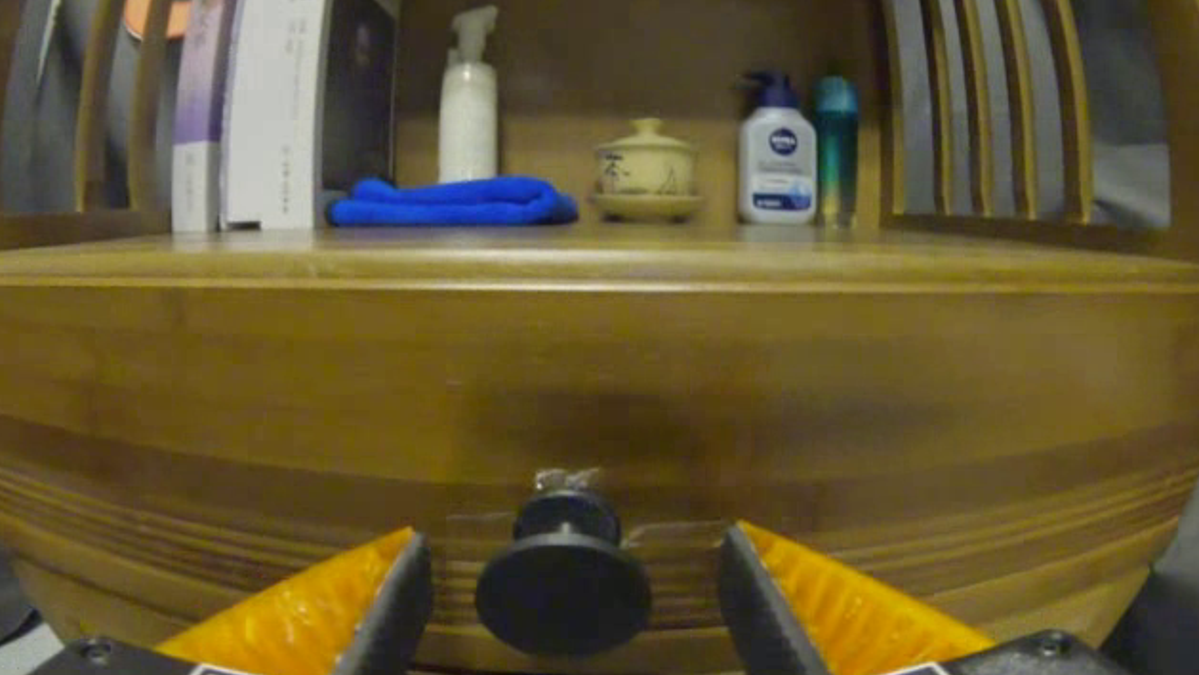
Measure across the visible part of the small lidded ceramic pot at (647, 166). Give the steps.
True span ≈ 6.7 cm
Opposite edges: (597, 170), (694, 170)
Span in pixels = 694 − 597 = 97 px
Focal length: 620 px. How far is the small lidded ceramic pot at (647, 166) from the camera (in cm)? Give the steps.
Distance = focal length × true span ÷ span in pixels = 620 × 6.7 ÷ 97 = 42.8 cm
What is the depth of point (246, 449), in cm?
14.7
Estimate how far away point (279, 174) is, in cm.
32.2
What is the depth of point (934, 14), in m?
0.352
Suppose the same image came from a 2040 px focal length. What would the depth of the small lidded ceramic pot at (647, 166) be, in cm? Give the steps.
Distance = focal length × true span ÷ span in pixels = 2040 × 6.7 ÷ 97 = 140.9 cm
